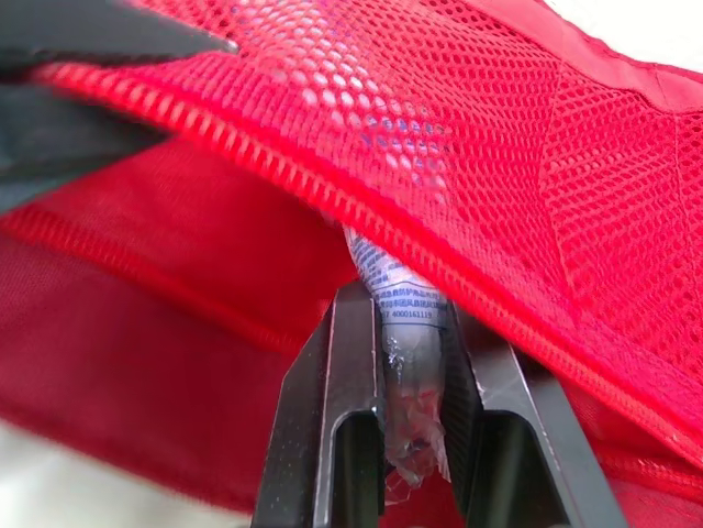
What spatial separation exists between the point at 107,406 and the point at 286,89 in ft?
0.273

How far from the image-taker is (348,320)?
0.229 ft

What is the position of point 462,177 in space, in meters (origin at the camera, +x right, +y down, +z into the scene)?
(0.023, -0.018, 0.088)

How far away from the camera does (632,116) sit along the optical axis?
5.71 inches

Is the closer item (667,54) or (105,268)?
(105,268)

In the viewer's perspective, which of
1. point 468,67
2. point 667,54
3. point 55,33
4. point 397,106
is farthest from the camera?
point 667,54

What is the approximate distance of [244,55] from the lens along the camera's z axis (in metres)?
0.067

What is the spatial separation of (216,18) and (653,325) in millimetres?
111

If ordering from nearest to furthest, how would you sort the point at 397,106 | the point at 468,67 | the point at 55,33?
1. the point at 55,33
2. the point at 397,106
3. the point at 468,67

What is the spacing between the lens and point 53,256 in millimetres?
99

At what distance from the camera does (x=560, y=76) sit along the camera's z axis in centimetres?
14.2

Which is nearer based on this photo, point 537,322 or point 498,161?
point 537,322

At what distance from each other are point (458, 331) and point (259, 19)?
64mm

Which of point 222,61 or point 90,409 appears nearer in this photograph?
point 222,61

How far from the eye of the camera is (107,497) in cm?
9.3

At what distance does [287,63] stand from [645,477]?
102 mm

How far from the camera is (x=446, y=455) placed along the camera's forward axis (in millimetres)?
71

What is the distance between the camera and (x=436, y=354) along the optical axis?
71 millimetres

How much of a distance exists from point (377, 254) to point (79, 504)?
0.283ft

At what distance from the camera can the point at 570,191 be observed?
11.7 centimetres

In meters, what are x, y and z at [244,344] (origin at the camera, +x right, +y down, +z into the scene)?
(-0.026, 0.019, 0.103)

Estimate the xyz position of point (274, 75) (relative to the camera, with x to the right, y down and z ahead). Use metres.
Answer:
(-0.012, -0.029, 0.065)
